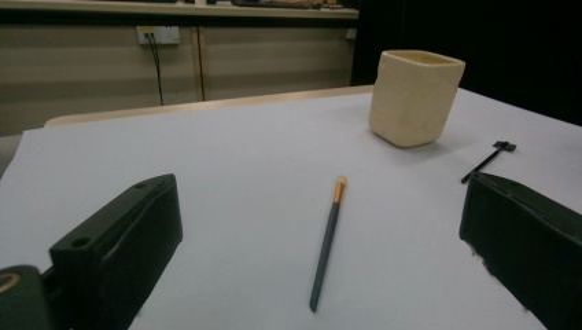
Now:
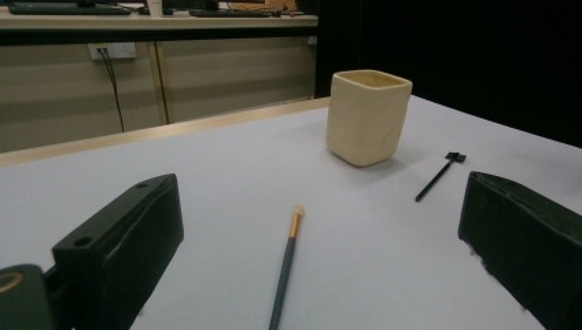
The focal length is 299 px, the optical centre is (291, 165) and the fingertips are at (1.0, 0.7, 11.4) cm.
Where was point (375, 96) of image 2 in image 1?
[426, 73]
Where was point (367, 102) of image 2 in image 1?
[416, 79]
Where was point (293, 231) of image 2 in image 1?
[336, 198]
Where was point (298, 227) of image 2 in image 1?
[342, 195]
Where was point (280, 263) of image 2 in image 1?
[324, 225]
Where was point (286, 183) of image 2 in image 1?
[328, 156]
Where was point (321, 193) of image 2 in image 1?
[364, 168]
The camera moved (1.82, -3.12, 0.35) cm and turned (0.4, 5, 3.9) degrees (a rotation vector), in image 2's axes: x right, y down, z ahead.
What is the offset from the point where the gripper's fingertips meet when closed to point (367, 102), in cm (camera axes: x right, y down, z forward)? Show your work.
In image 1: (416, 79)
Lens distortion: small
Without the rotation = (416, 79) rotated by (-0.4, -5, -3.9) degrees = (380, 77)
Parallax in y = 77 − 102 = -25 px
Pixels from centre = 77 − 165 = -88 px
Depth = (focal length × move down − pixels from centre × move ahead) ÷ parallax = (299 × (-3.12) − (-88) × 0.35) ÷ (-25) = (-932.88 − (-30.8)) ÷ (-25) = -902.08 ÷ (-25) = 36.1 cm
Right of the camera = (x − centre x) × depth ÷ focal length = (367 − 291) × 36.1 ÷ 299 = 9.2 cm
Down from the camera = (y − centre y) × depth ÷ focal length = (102 − 165) × 36.1 ÷ 299 = -7.6 cm
Offset = (right, down, depth) − fingertips = (9.2, -7.6, 36.1) − (1.0, 0.7, 11.4) = (8.2, -8.3, 24.7) cm
Would closing now pinch that exact spot? no
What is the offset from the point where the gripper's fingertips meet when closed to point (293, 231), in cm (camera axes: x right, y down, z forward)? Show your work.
In image 1: (336, 198)
Lens distortion: small
Without the rotation = (336, 198) rotated by (-0.4, -5, -3.9) degrees = (312, 198)
Parallax in y = 198 − 231 = -33 px
Pixels from centre = 198 − 165 = 33 px
Depth = (focal length × move down − pixels from centre × move ahead) ÷ parallax = (299 × (-3.12) − 33 × 0.35) ÷ (-33) = (-932.88 − 11.55) ÷ (-33) = -944.43 ÷ (-33) = 28.6 cm
Right of the camera = (x − centre x) × depth ÷ focal length = (293 − 291) × 28.6 ÷ 299 = 0.2 cm
Down from the camera = (y − centre y) × depth ÷ focal length = (231 − 165) × 28.6 ÷ 299 = 6.3 cm
Offset = (right, down, depth) − fingertips = (0.2, 6.3, 28.6) − (1.0, 0.7, 11.4) = (-0.8, 5.6, 17.2) cm
Would closing now pinch that exact spot? no
